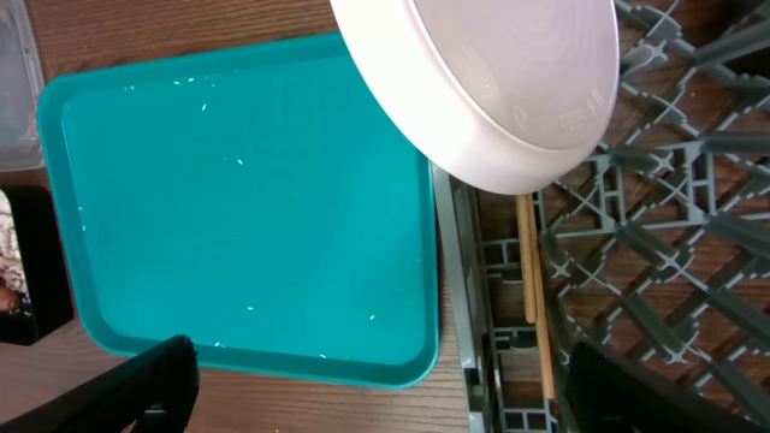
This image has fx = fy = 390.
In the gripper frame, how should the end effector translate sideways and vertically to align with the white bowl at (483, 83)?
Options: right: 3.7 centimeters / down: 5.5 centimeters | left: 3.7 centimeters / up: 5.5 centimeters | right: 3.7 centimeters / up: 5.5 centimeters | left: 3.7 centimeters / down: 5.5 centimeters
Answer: right: 3.7 centimeters / up: 5.5 centimeters
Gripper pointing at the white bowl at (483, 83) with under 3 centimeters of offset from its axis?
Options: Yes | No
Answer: No
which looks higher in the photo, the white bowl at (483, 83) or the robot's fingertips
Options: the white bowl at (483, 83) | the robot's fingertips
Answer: the white bowl at (483, 83)
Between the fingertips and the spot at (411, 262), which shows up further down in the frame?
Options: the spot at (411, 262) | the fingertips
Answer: the fingertips
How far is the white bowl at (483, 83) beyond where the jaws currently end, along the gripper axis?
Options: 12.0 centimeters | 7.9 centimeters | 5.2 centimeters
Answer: 7.9 centimeters
